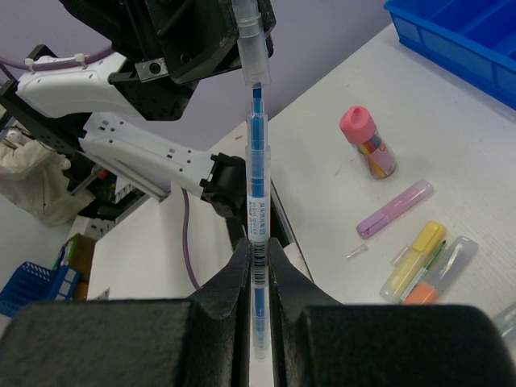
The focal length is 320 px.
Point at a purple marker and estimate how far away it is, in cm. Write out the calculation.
Pixel: (398, 205)
Endpoints: (359, 234), (429, 183)
Apparent span = √((429 - 359)² + (234 - 183)²) = 87 px
Real span ≈ 11.8 cm
Distance from the camera = focal length × real span / apparent span = 320 × 11.8 / 87 = 43.4 cm
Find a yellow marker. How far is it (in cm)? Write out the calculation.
Pixel: (416, 257)
Endpoints: (404, 255), (420, 267)
Apparent span = √((420 - 404)² + (267 - 255)²) = 20 px
Real span ≈ 2.4 cm
Distance from the camera = focal length × real span / apparent span = 320 × 2.4 / 20 = 38.4 cm
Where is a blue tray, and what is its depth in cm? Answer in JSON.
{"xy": [466, 35], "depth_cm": 45.7}
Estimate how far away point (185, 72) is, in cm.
15.3
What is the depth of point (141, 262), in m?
0.769
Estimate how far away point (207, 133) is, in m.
0.795
